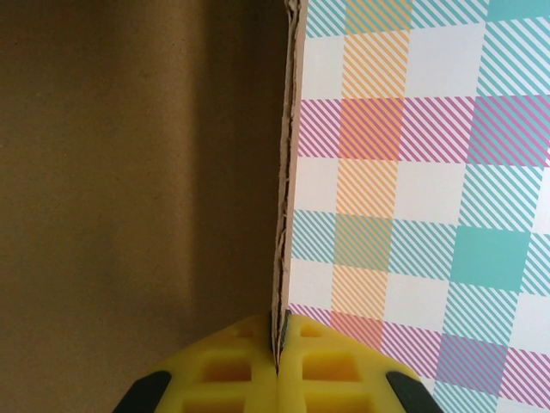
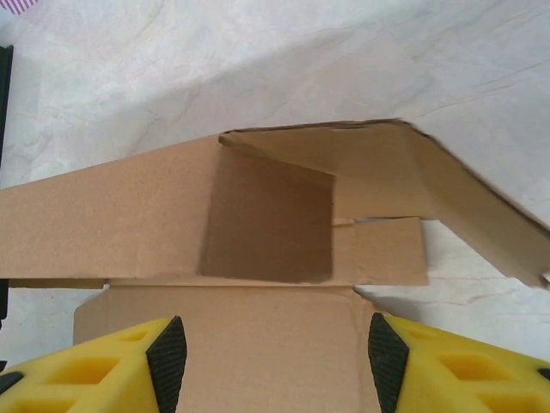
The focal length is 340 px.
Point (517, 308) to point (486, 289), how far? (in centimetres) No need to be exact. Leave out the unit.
2
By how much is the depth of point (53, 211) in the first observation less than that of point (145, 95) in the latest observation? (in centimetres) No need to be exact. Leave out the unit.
25
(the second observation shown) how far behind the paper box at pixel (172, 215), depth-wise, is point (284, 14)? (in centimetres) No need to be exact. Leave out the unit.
19
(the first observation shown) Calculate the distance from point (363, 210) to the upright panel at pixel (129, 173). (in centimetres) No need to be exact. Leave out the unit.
45
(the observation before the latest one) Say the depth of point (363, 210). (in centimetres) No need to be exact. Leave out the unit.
52
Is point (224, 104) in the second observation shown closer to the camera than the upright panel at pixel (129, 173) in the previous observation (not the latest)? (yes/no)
No
